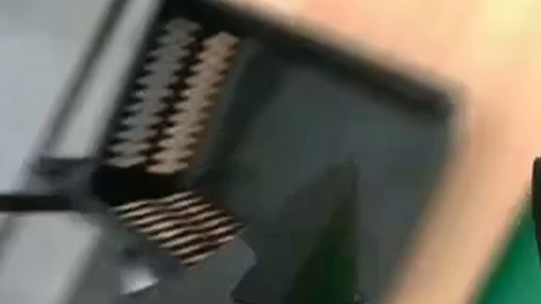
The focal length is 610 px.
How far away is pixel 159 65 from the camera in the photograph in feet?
0.97

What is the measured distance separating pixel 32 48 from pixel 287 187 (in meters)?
1.76

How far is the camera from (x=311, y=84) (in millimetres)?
295

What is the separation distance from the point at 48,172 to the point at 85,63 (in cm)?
143.3

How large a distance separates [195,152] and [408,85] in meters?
0.13

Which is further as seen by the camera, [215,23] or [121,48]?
[121,48]

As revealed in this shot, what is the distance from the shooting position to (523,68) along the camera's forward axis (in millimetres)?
236

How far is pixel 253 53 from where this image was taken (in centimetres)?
31.5

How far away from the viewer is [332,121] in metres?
0.29

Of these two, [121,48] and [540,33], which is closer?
[540,33]

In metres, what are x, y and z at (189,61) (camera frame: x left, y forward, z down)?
(0.038, 0.303, -0.044)

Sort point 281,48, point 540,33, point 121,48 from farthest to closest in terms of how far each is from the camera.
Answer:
point 121,48, point 281,48, point 540,33

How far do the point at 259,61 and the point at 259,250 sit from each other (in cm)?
24.7

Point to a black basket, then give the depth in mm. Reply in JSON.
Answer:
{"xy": [251, 127], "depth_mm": 314}

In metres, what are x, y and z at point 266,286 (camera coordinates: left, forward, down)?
(0.000, 0.066, 0.014)

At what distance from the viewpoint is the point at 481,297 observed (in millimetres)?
282

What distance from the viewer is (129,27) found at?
1680 mm

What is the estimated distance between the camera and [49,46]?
6.070 ft
